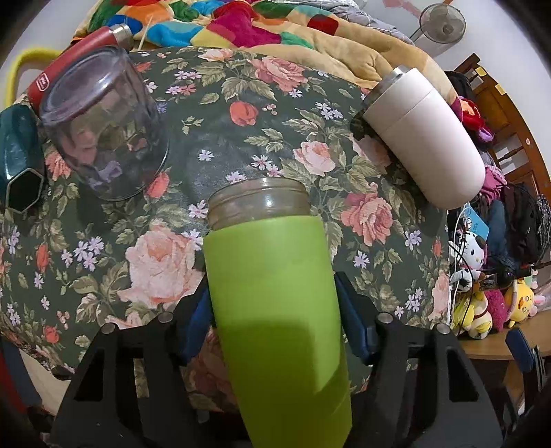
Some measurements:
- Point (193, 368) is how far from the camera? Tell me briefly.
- About 4.1 in.
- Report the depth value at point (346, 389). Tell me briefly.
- Looks like 3.0 in.
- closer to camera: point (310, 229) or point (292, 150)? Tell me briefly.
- Point (310, 229), it seems.
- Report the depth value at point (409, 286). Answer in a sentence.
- It's 6.5 in away.
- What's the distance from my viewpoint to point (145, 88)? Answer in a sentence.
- It's roughly 3.3 in from the lens.
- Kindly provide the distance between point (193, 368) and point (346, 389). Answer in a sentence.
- It's about 3.7 in.
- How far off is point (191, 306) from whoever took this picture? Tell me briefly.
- Approximately 3.1 in.
